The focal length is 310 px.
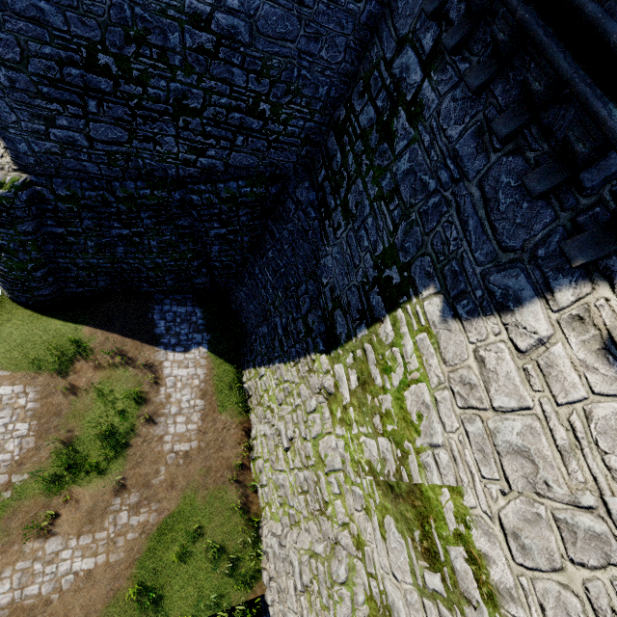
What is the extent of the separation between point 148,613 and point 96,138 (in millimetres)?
13750

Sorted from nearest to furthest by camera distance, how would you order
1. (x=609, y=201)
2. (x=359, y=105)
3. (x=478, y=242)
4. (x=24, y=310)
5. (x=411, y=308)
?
(x=609, y=201)
(x=478, y=242)
(x=411, y=308)
(x=359, y=105)
(x=24, y=310)

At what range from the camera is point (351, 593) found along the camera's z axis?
755 cm

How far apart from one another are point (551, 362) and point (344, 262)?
17.0 feet

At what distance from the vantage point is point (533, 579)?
13.1 ft

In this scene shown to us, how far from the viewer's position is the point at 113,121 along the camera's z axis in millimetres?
7758

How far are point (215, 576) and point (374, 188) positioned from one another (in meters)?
12.8

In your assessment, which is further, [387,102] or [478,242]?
[387,102]

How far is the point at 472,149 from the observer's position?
15.6 ft

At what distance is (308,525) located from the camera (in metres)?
9.17

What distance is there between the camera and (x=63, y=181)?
29.2 feet

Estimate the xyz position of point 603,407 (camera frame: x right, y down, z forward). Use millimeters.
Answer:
(3197, 1069, 3338)

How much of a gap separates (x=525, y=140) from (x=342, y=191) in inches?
185

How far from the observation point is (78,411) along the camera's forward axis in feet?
35.9

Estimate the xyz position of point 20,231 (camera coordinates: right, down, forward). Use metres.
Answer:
(-8.71, -2.32, 9.34)

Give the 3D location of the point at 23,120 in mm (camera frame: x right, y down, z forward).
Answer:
(-6792, -4494, 7355)

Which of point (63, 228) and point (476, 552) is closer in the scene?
point (476, 552)

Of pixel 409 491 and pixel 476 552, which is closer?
pixel 476 552

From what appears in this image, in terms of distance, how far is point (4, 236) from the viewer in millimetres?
9328

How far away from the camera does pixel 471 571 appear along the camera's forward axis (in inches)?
188

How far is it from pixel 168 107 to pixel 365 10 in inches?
198

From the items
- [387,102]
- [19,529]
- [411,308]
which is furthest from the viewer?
[19,529]

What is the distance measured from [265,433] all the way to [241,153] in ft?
31.2
